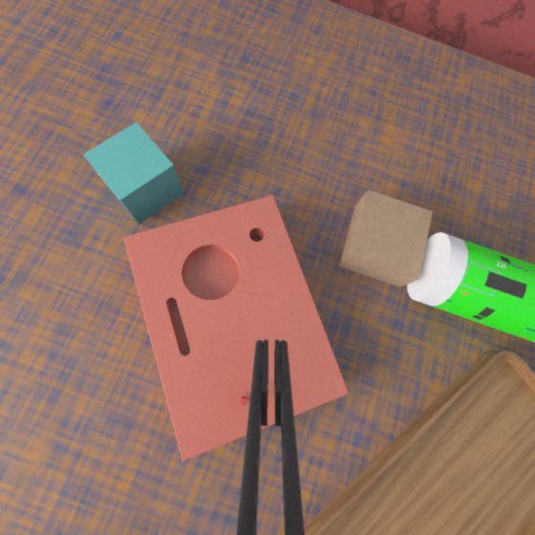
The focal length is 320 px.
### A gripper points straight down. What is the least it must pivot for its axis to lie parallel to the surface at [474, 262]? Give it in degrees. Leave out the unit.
85

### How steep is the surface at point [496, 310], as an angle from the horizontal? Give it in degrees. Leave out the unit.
52

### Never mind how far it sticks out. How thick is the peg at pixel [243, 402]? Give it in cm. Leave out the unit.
0.5

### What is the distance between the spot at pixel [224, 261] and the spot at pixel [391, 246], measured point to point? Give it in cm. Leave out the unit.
15.2

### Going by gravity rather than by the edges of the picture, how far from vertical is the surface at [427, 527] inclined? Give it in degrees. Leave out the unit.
90

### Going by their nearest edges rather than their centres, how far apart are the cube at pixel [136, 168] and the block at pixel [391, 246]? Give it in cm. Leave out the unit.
17.0

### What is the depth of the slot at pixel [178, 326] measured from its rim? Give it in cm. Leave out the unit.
1.3

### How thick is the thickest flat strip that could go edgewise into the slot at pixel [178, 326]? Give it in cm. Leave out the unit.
0.8

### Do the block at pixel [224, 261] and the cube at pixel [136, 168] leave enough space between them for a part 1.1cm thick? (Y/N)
Y.

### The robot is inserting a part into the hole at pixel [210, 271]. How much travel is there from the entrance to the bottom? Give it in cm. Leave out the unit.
1.2

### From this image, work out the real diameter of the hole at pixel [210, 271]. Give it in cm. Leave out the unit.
4.9

